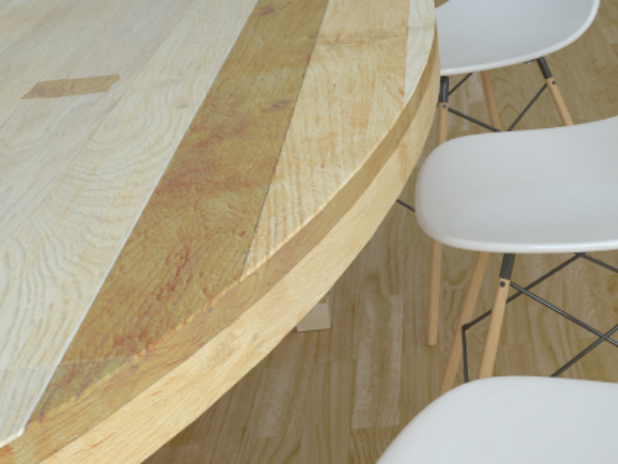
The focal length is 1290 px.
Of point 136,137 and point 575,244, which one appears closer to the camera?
point 136,137

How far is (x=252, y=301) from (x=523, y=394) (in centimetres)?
38

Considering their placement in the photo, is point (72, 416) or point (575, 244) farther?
point (575, 244)

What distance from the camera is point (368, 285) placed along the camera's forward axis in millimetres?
2538

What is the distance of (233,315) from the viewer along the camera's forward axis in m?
0.88

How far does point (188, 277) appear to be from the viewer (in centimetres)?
90

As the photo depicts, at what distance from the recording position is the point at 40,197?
3.55ft

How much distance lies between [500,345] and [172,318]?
1471 millimetres

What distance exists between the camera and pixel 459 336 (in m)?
1.92

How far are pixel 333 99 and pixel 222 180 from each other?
0.67 ft

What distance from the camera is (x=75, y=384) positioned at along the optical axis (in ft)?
2.57

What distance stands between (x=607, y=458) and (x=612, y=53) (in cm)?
282

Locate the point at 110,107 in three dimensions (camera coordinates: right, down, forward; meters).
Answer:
(-0.20, -0.12, 1.30)

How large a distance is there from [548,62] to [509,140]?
203 centimetres

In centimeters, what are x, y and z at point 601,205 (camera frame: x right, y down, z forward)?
(37, -3, 162)

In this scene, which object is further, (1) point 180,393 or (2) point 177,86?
(2) point 177,86

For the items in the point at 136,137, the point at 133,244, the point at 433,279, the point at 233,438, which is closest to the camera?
the point at 133,244

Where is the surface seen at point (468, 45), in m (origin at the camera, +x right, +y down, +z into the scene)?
(0.30, -0.35, 2.38)

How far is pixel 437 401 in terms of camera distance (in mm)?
1188

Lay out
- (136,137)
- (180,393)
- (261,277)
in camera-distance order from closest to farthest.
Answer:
(180,393) → (261,277) → (136,137)

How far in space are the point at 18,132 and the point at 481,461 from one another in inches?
20.9

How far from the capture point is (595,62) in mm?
3697

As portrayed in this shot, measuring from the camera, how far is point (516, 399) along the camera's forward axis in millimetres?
1182
